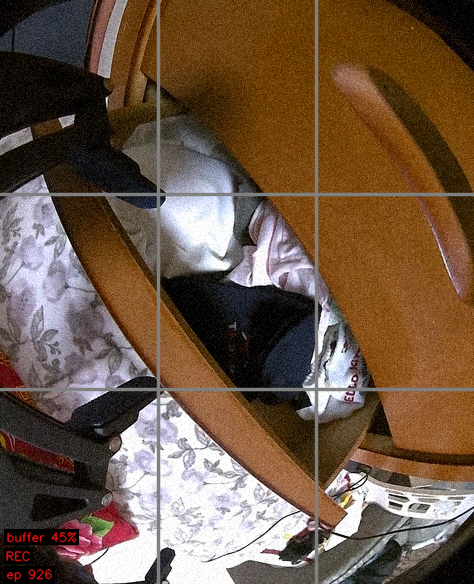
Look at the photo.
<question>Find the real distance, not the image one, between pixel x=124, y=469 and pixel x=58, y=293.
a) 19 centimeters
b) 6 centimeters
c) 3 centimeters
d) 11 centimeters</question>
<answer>a)</answer>
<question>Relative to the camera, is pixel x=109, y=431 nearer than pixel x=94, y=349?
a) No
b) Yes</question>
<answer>b)</answer>
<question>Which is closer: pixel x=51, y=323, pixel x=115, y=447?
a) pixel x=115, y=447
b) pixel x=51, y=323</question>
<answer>a)</answer>
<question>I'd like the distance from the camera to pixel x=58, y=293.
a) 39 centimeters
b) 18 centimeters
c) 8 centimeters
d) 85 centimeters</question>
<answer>b)</answer>
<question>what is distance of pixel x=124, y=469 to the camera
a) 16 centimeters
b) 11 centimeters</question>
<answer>a)</answer>
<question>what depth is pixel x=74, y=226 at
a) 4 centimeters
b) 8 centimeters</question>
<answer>b)</answer>
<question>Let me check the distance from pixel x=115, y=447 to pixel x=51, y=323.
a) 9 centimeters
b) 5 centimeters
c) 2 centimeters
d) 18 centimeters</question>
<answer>d)</answer>
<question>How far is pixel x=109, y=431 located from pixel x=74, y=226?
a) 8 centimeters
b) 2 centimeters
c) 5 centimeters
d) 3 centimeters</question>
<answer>a)</answer>
